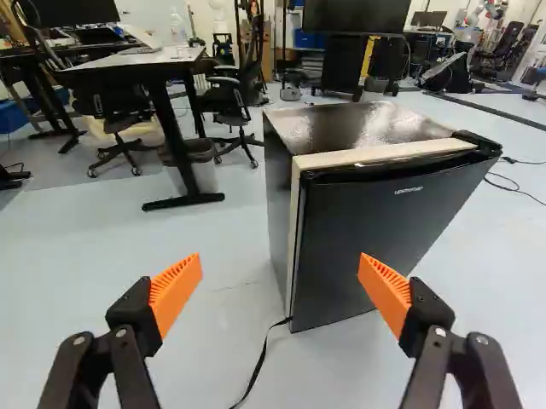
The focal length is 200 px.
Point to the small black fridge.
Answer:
(375,235)

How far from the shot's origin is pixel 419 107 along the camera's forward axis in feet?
11.31

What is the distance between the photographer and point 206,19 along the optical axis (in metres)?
3.26

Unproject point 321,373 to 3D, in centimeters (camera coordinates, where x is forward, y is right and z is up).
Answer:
(77.5, 15.1, -61.4)

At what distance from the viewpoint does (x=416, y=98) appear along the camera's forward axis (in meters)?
3.96

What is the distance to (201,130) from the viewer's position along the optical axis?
2116 millimetres

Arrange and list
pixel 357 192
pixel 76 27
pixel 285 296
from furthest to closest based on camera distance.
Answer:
pixel 76 27 > pixel 285 296 > pixel 357 192

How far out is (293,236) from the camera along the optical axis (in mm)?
517

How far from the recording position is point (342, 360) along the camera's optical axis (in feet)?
2.64

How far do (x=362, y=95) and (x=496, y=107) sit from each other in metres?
2.43

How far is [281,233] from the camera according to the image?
66.6 cm

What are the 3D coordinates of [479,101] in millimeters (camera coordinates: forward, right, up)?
(3810, 3820, 2180)

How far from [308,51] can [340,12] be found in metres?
1.11

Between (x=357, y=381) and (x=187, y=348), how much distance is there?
0.68m

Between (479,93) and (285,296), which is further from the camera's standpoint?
(479,93)

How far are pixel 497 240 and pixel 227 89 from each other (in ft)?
6.82

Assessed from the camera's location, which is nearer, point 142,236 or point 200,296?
point 200,296

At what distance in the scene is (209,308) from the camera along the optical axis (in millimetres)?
951
